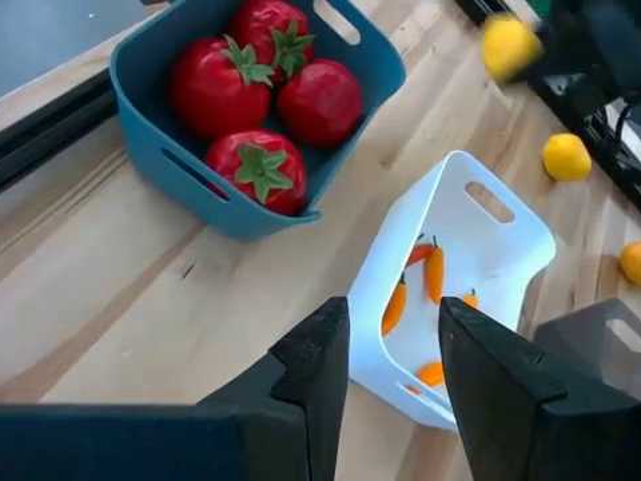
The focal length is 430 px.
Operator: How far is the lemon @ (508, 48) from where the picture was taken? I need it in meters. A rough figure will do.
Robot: 0.36 meters
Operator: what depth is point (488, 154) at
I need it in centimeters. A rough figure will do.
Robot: 51 centimeters
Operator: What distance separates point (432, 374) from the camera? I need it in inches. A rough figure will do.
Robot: 14 inches
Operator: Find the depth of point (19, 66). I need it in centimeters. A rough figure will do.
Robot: 121 centimeters
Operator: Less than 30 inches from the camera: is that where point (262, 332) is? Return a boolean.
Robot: true
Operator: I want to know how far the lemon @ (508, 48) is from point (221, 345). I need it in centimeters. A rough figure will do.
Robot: 34 centimeters
